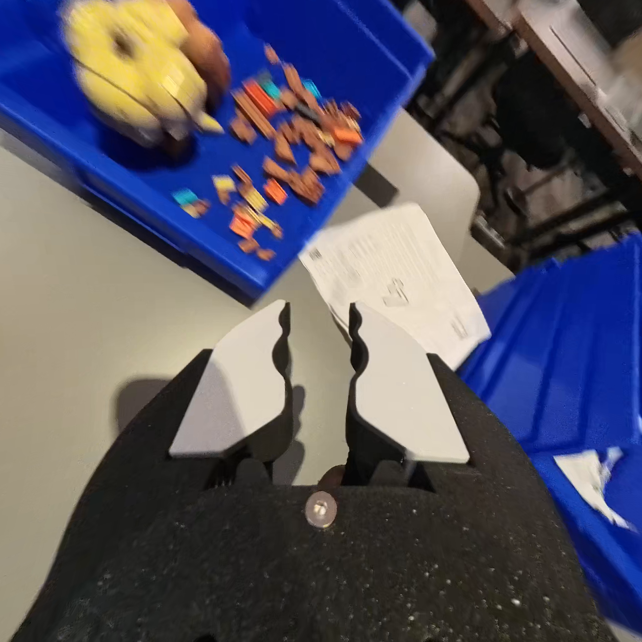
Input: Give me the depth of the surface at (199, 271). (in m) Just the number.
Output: 0.23
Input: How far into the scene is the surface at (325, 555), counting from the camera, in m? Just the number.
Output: 0.04
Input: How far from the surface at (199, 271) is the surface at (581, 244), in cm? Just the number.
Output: 295
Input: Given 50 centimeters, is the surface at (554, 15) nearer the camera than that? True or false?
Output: false
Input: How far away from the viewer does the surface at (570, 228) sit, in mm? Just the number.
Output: 2245
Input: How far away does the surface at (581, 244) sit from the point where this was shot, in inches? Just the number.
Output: 84
